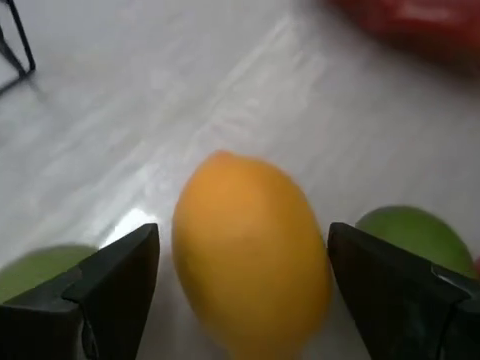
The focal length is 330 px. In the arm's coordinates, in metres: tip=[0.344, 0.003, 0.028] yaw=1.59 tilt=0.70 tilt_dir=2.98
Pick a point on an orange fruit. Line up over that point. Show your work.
Orange fruit: at (250, 262)
Going straight down, the gripper lands at: (244, 239)
Offset right in the picture: about -0.002 m
Offset up in the picture: about -0.009 m
Picture right, in the arm's axes = (cos(yaw), sin(yaw)) = (cos(1.59), sin(1.59)) = (-0.019, 1.000)
Picture up, in the arm's axes = (-sin(yaw), cos(yaw)) = (-1.000, -0.019)
Move = offset right * picture right + offset up * picture up = -0.002 * (-0.019, 1.000) + (-0.009) * (-1.000, -0.019) = (0.009, -0.002) m
New position = tip + move = (0.344, 0.003) + (0.009, -0.002) = (0.353, 0.001) m
Length of the move = sqrt(0.009^2 + (-0.002)^2) = 0.009 m
Lined up before the move (within 0.02 m)? 0.009 < 0.02, so yes
